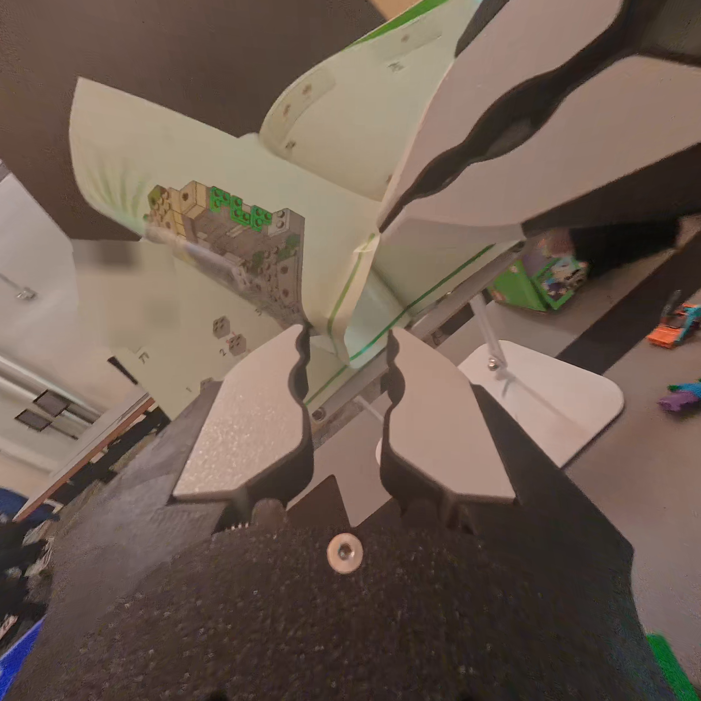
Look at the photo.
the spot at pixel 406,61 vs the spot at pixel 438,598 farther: The spot at pixel 406,61
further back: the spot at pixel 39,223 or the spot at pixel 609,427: The spot at pixel 39,223
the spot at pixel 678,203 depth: 6.8 cm
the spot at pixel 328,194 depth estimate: 13.6 cm
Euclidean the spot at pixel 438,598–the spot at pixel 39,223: 503.2 cm
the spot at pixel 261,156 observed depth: 13.9 cm
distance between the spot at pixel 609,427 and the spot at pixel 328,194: 29.1 cm
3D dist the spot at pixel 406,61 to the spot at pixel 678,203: 21.8 cm
